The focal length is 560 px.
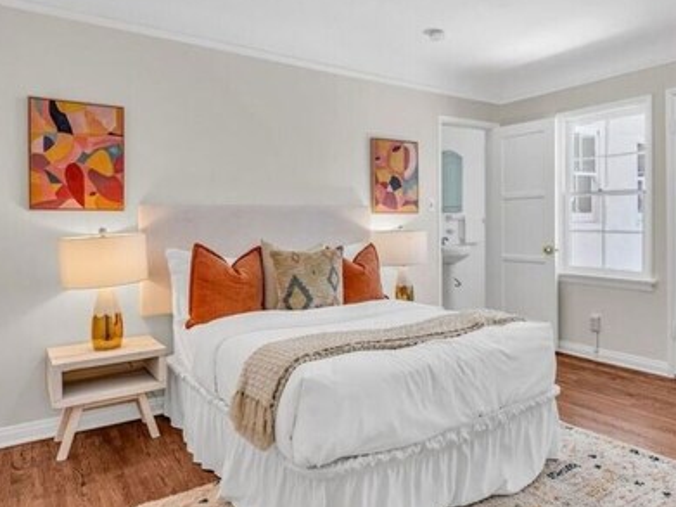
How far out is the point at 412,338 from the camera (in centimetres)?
235

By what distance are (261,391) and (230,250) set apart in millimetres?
1829

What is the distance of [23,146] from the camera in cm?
323

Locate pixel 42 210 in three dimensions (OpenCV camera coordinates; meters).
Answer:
(-1.60, -0.24, 3.28)

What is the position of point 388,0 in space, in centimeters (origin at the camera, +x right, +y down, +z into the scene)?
(31, -153, 339)

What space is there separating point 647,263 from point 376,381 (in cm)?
306

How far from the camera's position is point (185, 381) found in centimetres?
312

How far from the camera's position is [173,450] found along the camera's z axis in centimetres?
307

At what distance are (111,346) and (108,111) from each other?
1.34 metres

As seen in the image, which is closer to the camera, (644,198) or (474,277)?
(644,198)

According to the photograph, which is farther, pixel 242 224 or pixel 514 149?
pixel 514 149

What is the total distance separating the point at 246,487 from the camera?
91.4 inches

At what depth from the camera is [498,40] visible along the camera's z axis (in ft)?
13.3

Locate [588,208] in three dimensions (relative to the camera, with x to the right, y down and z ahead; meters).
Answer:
(2.14, -0.38, 4.58)

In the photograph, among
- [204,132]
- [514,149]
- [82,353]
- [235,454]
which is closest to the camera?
[235,454]

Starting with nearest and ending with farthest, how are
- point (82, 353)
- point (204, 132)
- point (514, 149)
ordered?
point (82, 353) → point (204, 132) → point (514, 149)

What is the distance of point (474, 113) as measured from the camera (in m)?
5.10

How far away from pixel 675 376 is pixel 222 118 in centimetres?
369

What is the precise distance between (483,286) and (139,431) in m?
3.53

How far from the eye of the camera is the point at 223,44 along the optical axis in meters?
3.80

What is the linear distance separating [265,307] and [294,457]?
150 centimetres

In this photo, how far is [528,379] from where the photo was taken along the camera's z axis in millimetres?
2448

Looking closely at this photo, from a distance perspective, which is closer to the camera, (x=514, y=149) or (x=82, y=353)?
(x=82, y=353)
